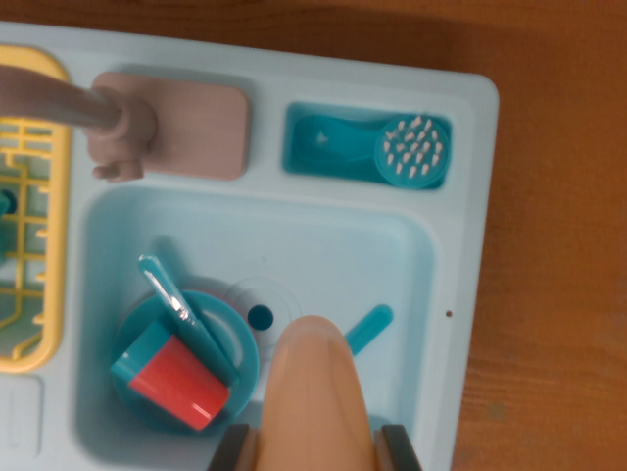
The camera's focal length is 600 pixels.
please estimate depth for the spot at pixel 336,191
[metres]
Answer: Maybe 0.335 m.
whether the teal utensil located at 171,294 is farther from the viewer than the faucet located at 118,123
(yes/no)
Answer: yes
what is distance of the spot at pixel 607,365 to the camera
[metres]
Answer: 0.445 m from the camera.
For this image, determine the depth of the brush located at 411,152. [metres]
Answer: About 0.330 m.
